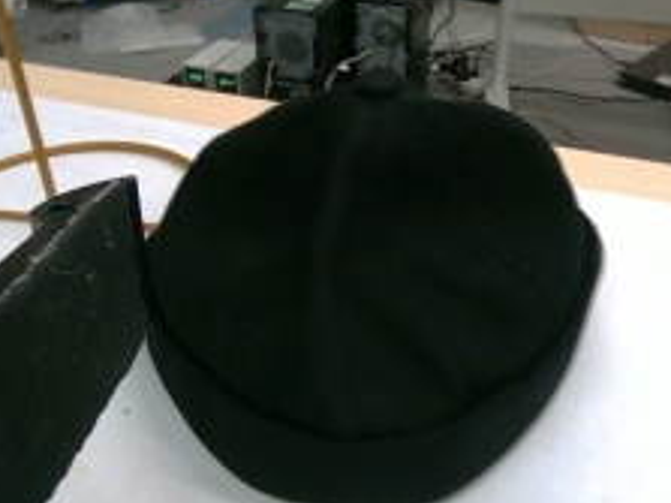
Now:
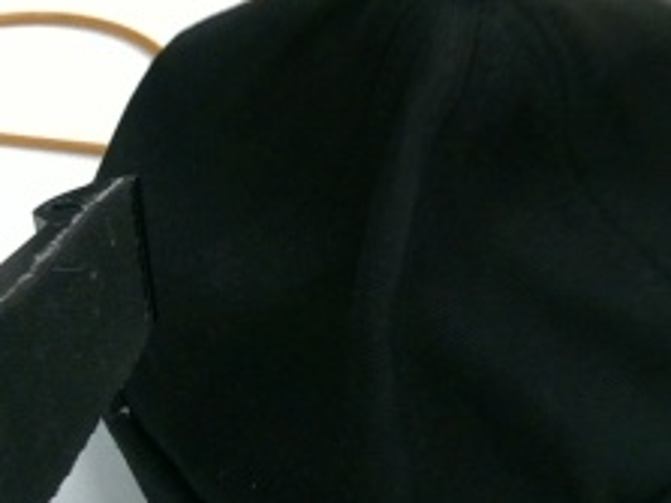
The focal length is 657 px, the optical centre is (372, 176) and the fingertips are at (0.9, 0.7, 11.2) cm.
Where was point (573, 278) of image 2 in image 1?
[447, 263]
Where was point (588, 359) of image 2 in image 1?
[456, 308]
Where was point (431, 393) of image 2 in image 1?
[359, 318]
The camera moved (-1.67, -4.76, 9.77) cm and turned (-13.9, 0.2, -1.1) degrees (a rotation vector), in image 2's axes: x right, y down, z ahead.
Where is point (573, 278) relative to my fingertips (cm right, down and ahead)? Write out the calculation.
Match in image 1: (447, 263)
Lens distortion: small
With the camera's turn undone = (447, 263) rotated by (13.9, -0.2, 1.1) degrees = (444, 104)
Parallax in y = 104 - 278 = -174 px
Pixels from centre = 104 - 176 = -72 px
Depth = (focal length × move down - pixels from centre × move ahead) / parallax = (657 × (-4.76) - (-72) × 9.77) / (-174) = (-3127.32 - (-703.44)) / (-174) = -2423.88 / (-174) = 13.9 cm
Right of the camera = (x - centre x) × depth / focal length = (573 - 372) × 13.9 / 657 = 4.3 cm
Down from the camera = (y - centre y) × depth / focal length = (278 - 176) × 13.9 / 657 = 2.2 cm
Offset = (right, down, depth) - fingertips = (4.3, 2.2, 13.9) - (0.9, 0.7, 11.2) = (3.4, 1.5, 2.7) cm
If I closed now, would that point be between the fingertips? no
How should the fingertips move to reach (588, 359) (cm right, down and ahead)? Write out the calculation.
Match in image 1: (456, 308)
Lens distortion: small
With the camera's turn undone = (456, 308) rotated by (13.9, -0.2, 1.1) degrees = (451, 148)
Parallax in y = 148 - 359 = -211 px
Pixels from centre = 148 - 176 = -28 px
Depth = (focal length × move down - pixels from centre × move ahead) / parallax = (657 × (-4.76) - (-28) × 9.77) / (-211) = (-3127.32 - (-273.56)) / (-211) = -2853.76 / (-211) = 13.5 cm
Right of the camera = (x - centre x) × depth / focal length = (588 - 372) × 13.5 / 657 = 4.4 cm
Down from the camera = (y - centre y) × depth / focal length = (359 - 176) × 13.5 / 657 = 3.8 cm
Offset = (right, down, depth) - fingertips = (4.4, 3.8, 13.5) - (0.9, 0.7, 11.2) = (3.5, 3.1, 2.3) cm
If I closed now, would that point be between the fingertips? no
